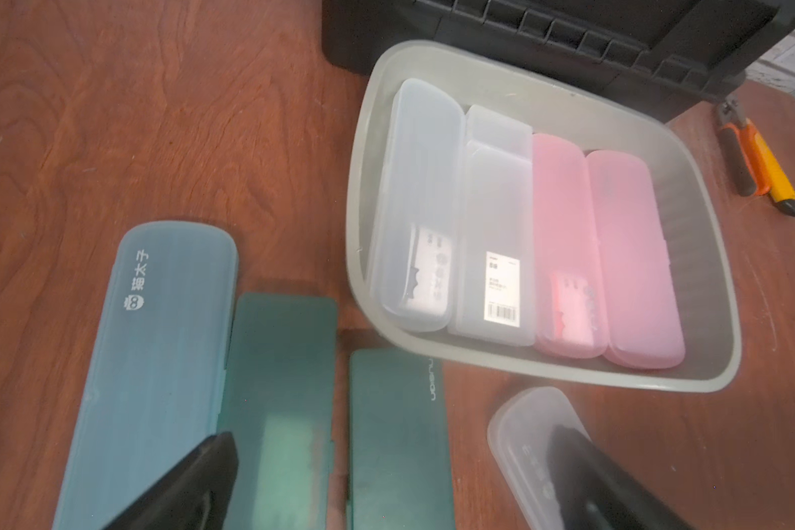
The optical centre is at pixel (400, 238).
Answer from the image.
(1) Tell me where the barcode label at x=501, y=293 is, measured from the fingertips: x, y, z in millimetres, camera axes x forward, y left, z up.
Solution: (185, -87, 17)
